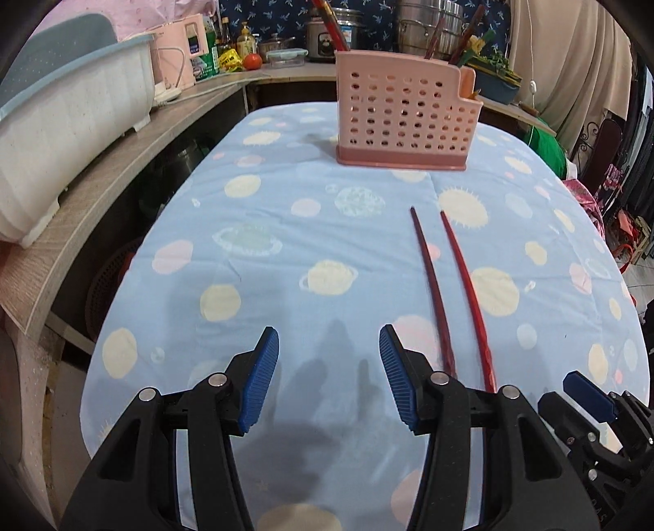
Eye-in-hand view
> From the camera, how far is the brighter red chopstick at <471, 294>? Round it.
18 cm, roughly.
> For my depth test, please say which of the surface at <449, 171> and the dark red chopstick at <431, 281> is the farther object.
The farther one is the surface at <449, 171>.
> Is distance camera to the blue planet-print tablecloth at <285, 228> smaller than 50 cm? Reply YES or NO.
YES.
> How far is the surface at <485, 365> from where the picture was taken? Round it.
Somewhere near 14 cm.
> 60 cm — is the pink perforated utensil holder at <404, 119> closer than that to the camera? Reply YES or NO.
YES.
> distance from camera to the wooden shelf at <122, 172>? Round it.
The depth is 21 cm.
> What's the z-distance of the surface at <167, 341> from the camera? Round it.
16 cm.
> In this image, which is closer: the surface at <226, 323> or the surface at <292, 217>?
Pretty sure it's the surface at <226, 323>.
